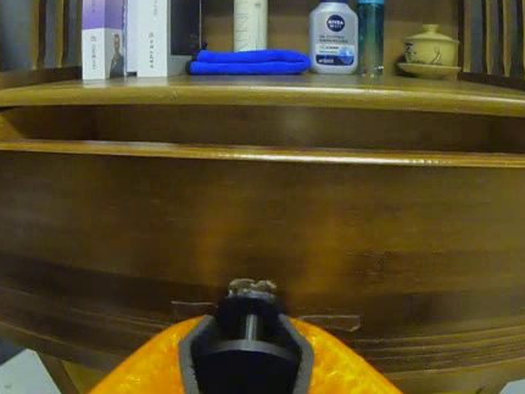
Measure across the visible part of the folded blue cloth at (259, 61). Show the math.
Actual size: about 13.5 cm
Edge pixels: (190, 63), (311, 61)
Size in the image = sqrt((311 - 190)^2 + (63 - 61)^2) = 121 px
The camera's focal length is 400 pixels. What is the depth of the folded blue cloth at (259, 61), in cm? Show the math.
Distance from the camera = focal length * actual size / size in the image = 400 * 13.5 / 121 = 44.6 cm
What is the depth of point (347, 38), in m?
0.461
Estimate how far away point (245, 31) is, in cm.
47.6
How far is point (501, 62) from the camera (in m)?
0.406
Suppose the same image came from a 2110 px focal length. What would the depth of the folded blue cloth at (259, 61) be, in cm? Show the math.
Distance from the camera = focal length * actual size / size in the image = 2110 * 13.5 / 121 = 235.4 cm
